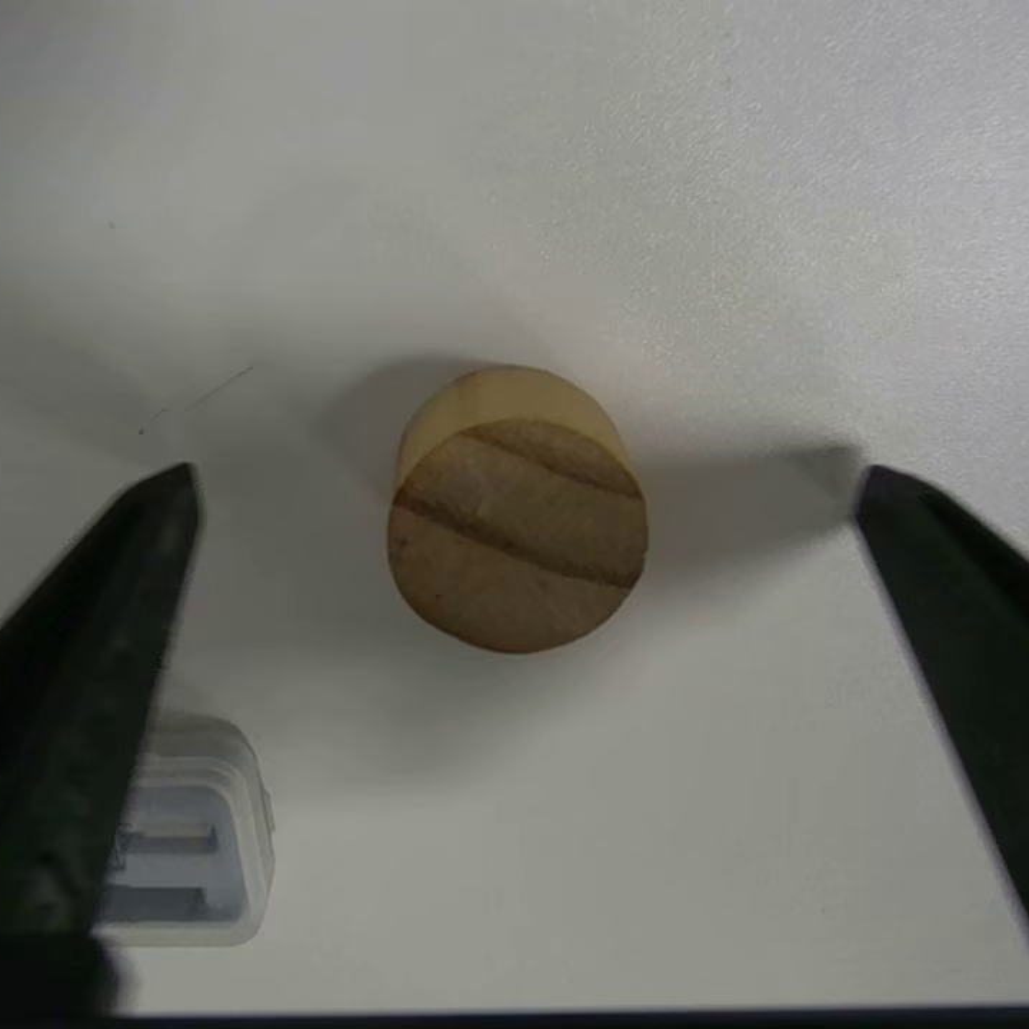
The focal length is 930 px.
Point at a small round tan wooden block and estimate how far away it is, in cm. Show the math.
Pixel: (519, 519)
Opposite edges: (393, 492), (646, 529)
Size in pixels = √((646 − 393)² + (529 − 492)²) = 256 px
Actual size ≈ 3.1 cm
Distance from the camera = focal length × actual size ÷ size in pixels = 930 × 3.1 ÷ 256 = 11.3 cm
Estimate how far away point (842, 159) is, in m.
0.113
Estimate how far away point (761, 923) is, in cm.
16.8
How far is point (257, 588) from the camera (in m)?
0.140
